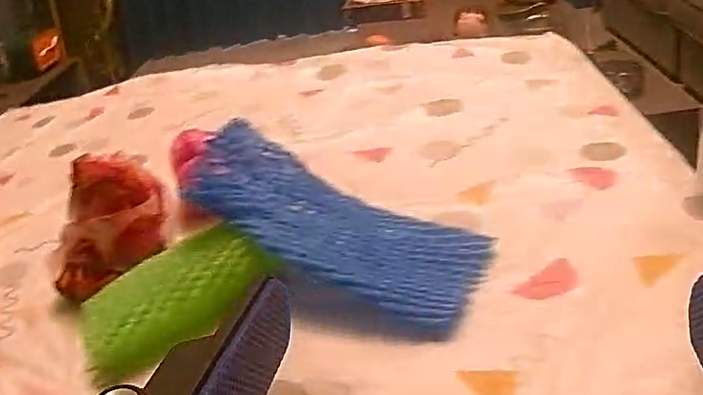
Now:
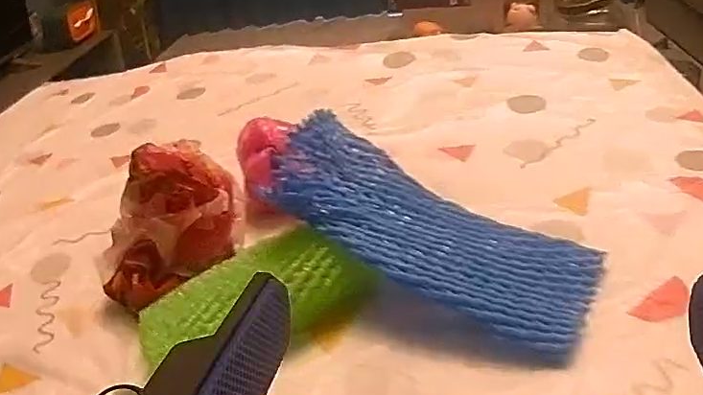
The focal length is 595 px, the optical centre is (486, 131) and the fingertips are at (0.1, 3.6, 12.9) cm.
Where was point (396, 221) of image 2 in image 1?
[301, 215]
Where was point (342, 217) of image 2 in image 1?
[250, 212]
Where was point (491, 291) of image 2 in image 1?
[383, 274]
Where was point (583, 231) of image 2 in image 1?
[480, 220]
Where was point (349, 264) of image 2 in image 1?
[256, 252]
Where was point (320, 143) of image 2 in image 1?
[235, 148]
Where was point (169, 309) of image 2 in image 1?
[107, 299]
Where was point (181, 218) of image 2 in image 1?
[117, 219]
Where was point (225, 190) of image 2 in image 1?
[156, 193]
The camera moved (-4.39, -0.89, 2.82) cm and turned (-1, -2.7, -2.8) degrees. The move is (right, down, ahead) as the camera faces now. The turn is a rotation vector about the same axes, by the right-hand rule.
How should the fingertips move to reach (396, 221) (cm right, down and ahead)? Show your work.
In image 1: (301, 215)
Lens distortion: too large to triangulate
Depth by eye ≈ 28.2 cm
Right of the camera = (x − centre x) × depth ÷ focal length = (396 − 486) × 28.2 ÷ 595 = -4.3 cm
Down from the camera = (y − centre y) × depth ÷ focal length = (221 − 131) × 28.2 ÷ 595 = 4.3 cm
From the fingertips = (right, down, depth) − fingertips = (-4.3, 4.3, 28.2) − (0.1, 3.6, 12.9) = (-4.4, 0.7, 15.3) cm
Between the fingers? no
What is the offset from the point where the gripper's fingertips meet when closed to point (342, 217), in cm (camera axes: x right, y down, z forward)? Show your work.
In image 1: (250, 212)
Lens distortion: too large to triangulate
Depth by eye ≈ 27.3 cm
Right of the camera ≈ -6.8 cm
Down from the camera ≈ 4.1 cm
From the fingertips = (right, down, depth) − fingertips = (-6.8, 4.1, 27.3) − (0.1, 3.6, 12.9) = (-6.9, 0.5, 14.4) cm
Between the fingers? no
